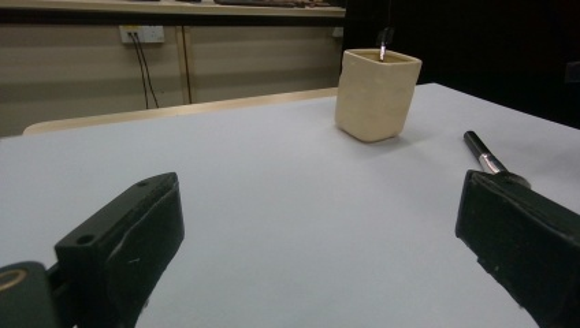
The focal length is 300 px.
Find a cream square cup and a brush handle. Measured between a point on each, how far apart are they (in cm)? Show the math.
Cream square cup: at (375, 94), depth ≈ 36.8 cm
Brush handle: at (483, 155), depth ≈ 37.4 cm
Difference in the image plane ≈ 15.8 cm
Depth difference = 37.4 − 36.8 = 0.6 cm
Distance = √(difference in the image plane² + depth difference²) = √(15.8² + 0.6²) = 15.8 cm
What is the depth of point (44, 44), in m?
1.125
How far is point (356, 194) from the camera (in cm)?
30.5
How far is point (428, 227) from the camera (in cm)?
27.0
